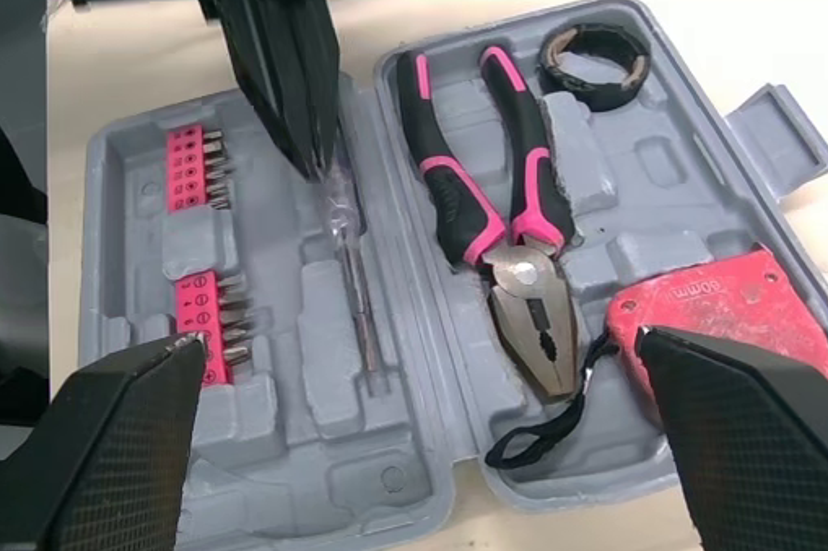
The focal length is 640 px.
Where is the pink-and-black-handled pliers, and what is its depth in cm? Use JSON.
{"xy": [529, 295], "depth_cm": 21.2}
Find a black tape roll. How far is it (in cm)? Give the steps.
Pixel: (597, 39)
Opposite edges: (553, 34), (638, 88)
Size in pixels = sqrt((638 - 553)^2 + (88 - 34)^2) = 101 px
True size: about 4.3 cm
Distance = focal length * true size / size in pixels = 640 * 4.3 / 101 = 27.2 cm
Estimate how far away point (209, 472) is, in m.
0.21
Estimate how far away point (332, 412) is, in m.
0.21
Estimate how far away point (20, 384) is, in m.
0.38
